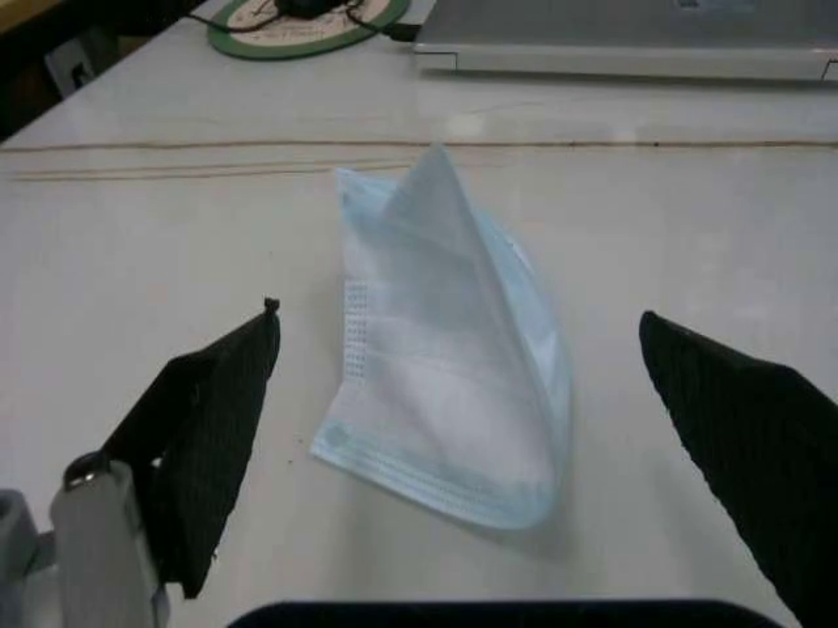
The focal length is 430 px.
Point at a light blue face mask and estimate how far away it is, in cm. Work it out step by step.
Location: (452, 380)
Opposite edges: (344, 326), (563, 346)
Size in the image = √((563 − 344)² + (346 − 326)²) = 220 px
True size ≈ 9.0 cm
Distance from the camera = focal length × true size / size in the image = 430 × 9.0 / 220 = 17.6 cm
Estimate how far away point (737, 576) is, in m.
0.12
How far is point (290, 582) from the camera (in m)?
0.13
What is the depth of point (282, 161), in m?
0.27
